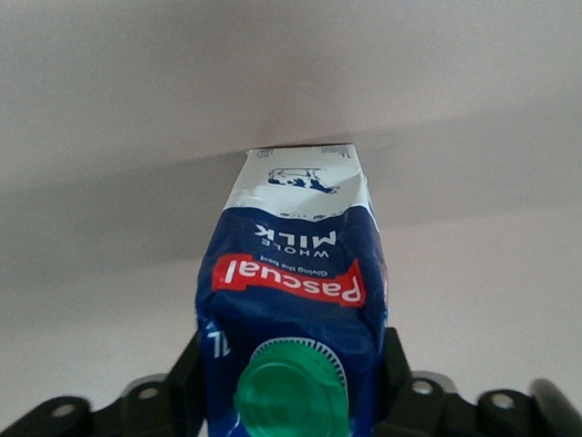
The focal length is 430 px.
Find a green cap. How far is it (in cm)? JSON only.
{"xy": [291, 403], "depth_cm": 12.4}
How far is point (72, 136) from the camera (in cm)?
28.7
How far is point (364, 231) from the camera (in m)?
0.180
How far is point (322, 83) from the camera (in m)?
0.276
